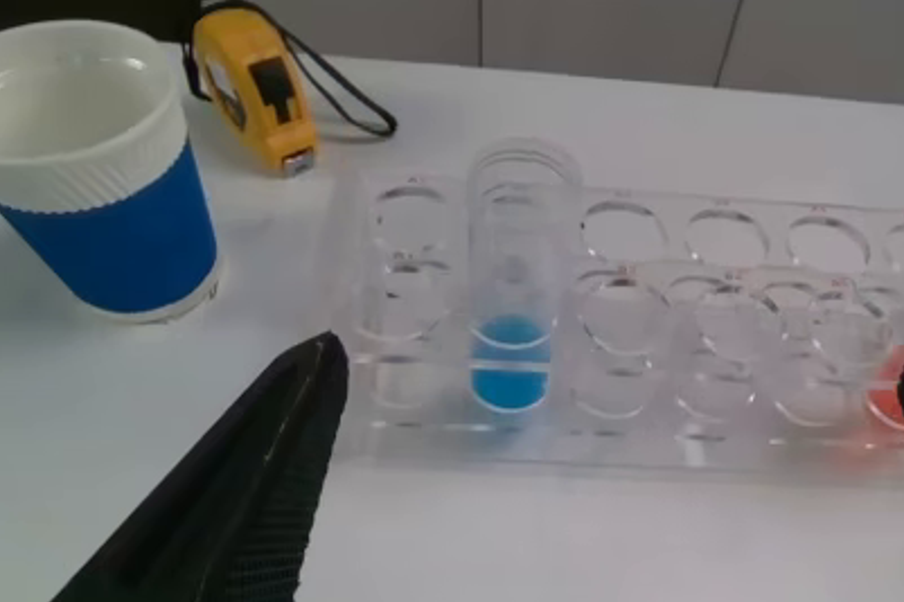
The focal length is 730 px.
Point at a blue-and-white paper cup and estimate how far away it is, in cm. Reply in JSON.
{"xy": [50, 104], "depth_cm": 24.5}
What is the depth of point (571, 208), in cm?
21.9
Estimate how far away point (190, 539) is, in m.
0.08
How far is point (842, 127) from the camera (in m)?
0.40
